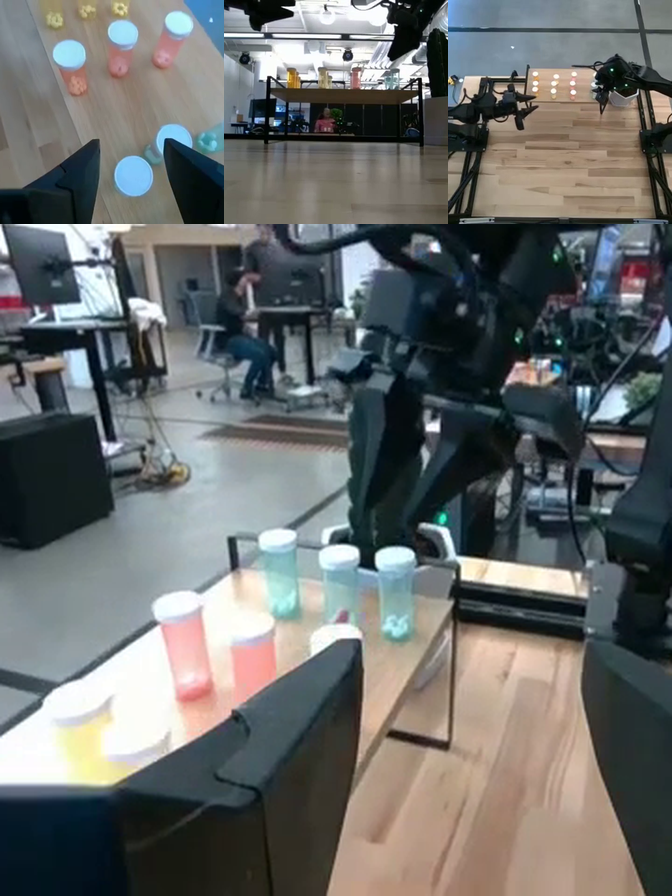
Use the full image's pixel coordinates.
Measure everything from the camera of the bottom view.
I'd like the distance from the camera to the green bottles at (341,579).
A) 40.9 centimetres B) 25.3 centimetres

A

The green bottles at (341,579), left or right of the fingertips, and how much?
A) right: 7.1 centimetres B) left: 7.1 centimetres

B

